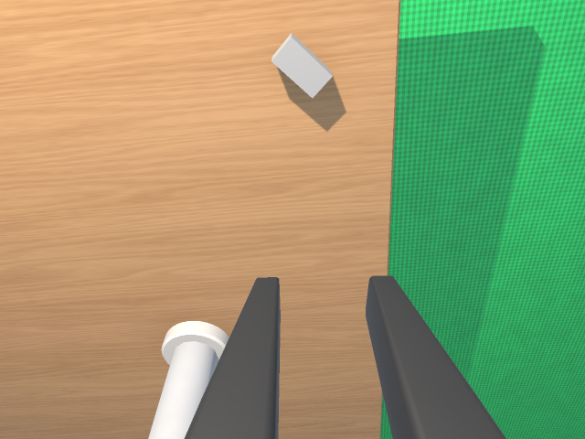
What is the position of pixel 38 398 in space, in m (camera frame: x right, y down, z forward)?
(-0.391, 0.275, 0.624)

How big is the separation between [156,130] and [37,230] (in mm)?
194

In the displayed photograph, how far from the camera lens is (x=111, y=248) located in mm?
461

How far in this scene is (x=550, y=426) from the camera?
6.691ft

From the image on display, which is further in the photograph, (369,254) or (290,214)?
(369,254)

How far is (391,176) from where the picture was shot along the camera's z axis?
409 mm

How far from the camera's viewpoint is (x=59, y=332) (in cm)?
54.1

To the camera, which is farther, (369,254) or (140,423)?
(140,423)

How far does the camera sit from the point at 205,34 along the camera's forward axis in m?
0.337

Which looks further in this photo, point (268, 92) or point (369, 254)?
point (369, 254)

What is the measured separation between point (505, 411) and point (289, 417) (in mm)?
1787

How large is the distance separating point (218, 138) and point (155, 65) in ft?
0.268

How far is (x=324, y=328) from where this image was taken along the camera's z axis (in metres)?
0.533

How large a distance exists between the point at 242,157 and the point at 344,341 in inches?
11.60

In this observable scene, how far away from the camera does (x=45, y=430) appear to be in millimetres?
674

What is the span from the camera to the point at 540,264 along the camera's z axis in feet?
4.790

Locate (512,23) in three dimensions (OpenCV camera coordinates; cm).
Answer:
(55.6, -49.6, 102.6)

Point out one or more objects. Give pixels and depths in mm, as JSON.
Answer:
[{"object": "block", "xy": [302, 66], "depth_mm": 331}]
